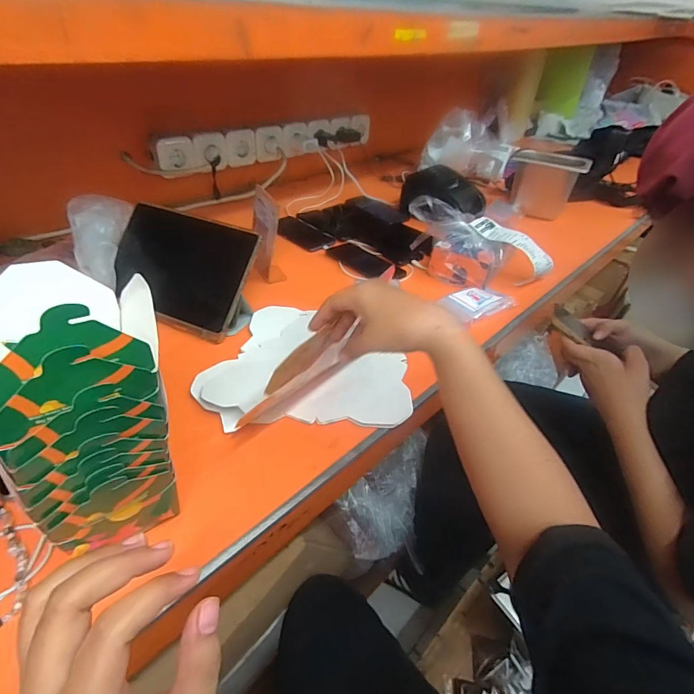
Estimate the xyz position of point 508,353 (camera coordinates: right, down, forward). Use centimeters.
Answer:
(53.6, 2.2, 135.7)

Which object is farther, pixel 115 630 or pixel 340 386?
pixel 340 386

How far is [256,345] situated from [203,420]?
0.152 meters

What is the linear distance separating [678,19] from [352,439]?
2.376 metres

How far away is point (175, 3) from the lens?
1.570ft

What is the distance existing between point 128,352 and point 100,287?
0.292 ft

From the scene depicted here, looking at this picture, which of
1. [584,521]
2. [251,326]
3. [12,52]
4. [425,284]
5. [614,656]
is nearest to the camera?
[614,656]

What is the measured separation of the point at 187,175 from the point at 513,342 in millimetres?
1081

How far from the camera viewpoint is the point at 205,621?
7.40 inches

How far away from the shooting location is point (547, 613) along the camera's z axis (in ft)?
0.860

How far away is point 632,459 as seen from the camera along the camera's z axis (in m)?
0.518

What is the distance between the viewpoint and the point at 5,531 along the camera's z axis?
0.388m

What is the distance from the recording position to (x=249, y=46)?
0.555m

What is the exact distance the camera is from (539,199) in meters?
1.075

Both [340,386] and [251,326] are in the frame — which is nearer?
[340,386]

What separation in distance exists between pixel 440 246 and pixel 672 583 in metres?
0.590

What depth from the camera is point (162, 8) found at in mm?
471

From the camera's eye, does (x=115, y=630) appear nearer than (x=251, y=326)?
Yes

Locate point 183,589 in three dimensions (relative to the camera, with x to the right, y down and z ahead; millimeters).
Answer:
(-76, 112, 188)

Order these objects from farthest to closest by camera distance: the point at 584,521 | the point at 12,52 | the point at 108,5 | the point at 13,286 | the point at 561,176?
1. the point at 561,176
2. the point at 108,5
3. the point at 12,52
4. the point at 584,521
5. the point at 13,286

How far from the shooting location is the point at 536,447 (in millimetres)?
342

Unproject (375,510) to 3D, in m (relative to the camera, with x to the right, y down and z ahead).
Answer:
(0.068, 0.389, 0.971)

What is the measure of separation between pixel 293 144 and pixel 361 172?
30.4 centimetres
